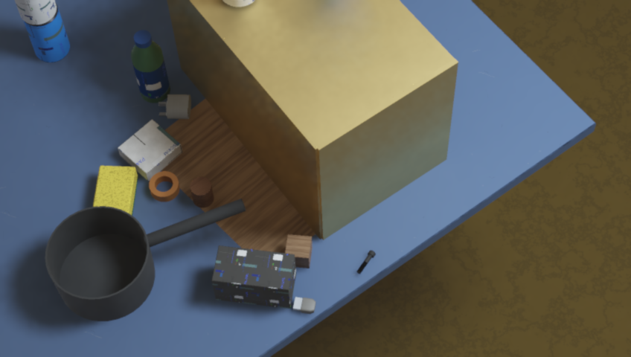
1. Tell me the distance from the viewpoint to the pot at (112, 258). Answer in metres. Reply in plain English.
Roughly 2.23 m.
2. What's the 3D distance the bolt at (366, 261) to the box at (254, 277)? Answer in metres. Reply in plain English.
roughly 0.20 m
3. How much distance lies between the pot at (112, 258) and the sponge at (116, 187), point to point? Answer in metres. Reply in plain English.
0.12 m or so.
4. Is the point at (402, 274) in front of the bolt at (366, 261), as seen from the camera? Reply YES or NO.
NO
